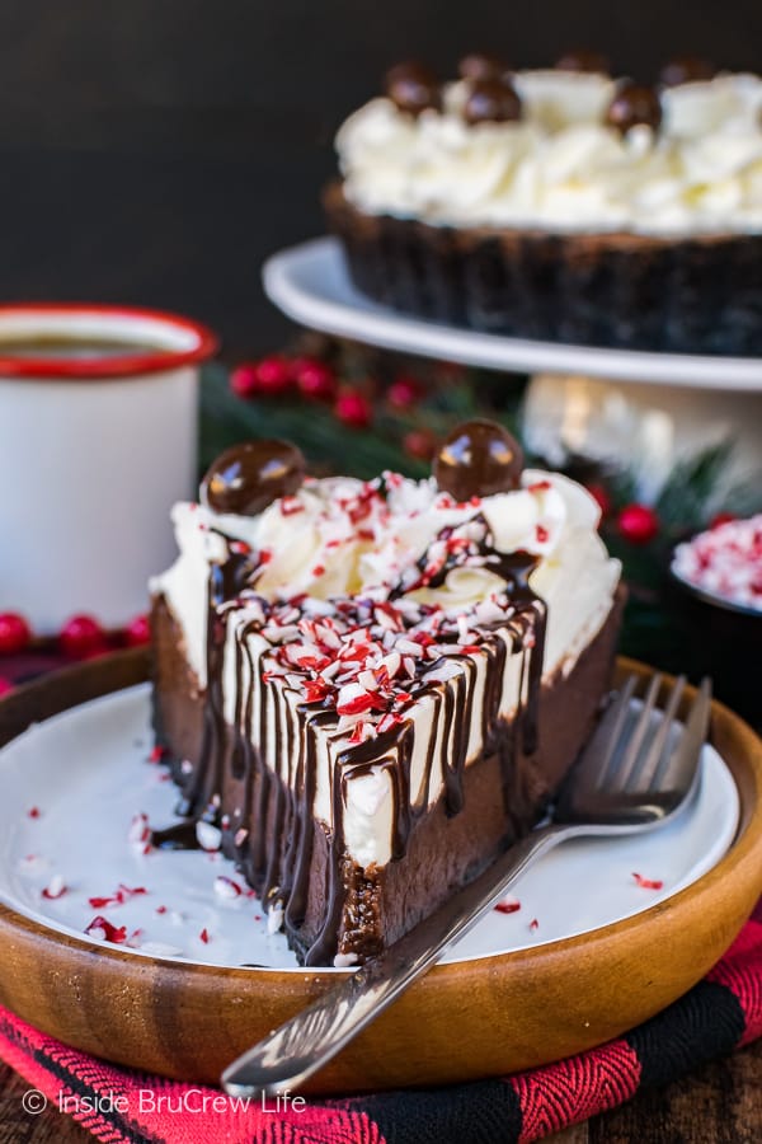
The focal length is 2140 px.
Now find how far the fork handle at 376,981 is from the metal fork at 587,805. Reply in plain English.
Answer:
Looks like 126mm.
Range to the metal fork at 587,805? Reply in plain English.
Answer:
Maybe 578mm.
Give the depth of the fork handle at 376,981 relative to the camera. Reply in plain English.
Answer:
It's roughly 468mm from the lens.
